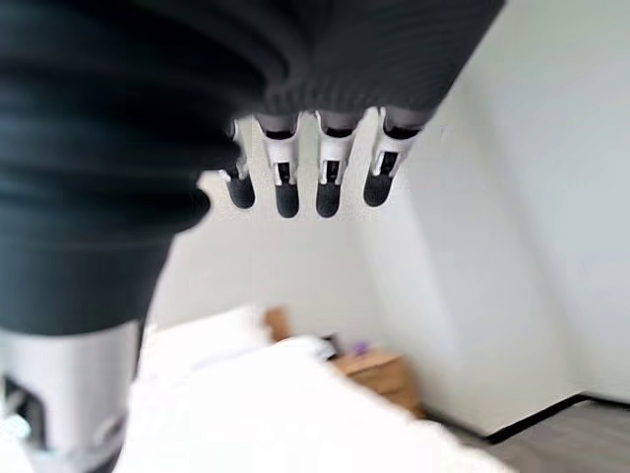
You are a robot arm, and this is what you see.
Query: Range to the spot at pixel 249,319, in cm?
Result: 146.5 centimeters
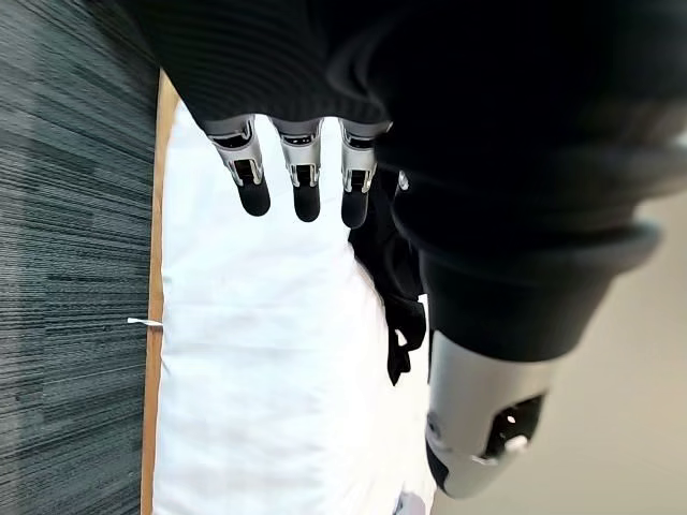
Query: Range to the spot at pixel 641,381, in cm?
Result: 91.7 centimeters
